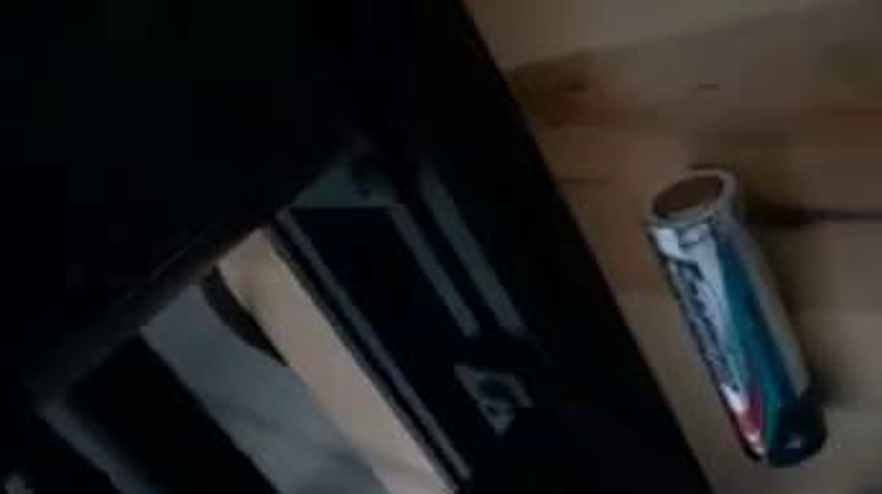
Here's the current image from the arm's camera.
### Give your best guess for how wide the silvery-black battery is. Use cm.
1.3 centimeters or so.

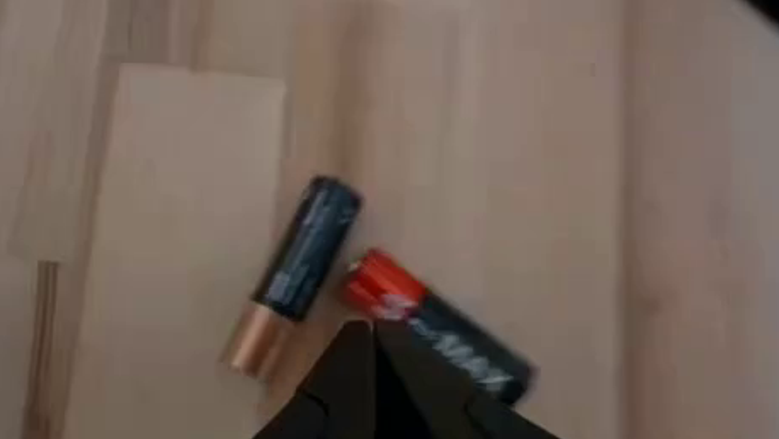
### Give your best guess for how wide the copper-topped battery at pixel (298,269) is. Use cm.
1.2 centimeters or so.

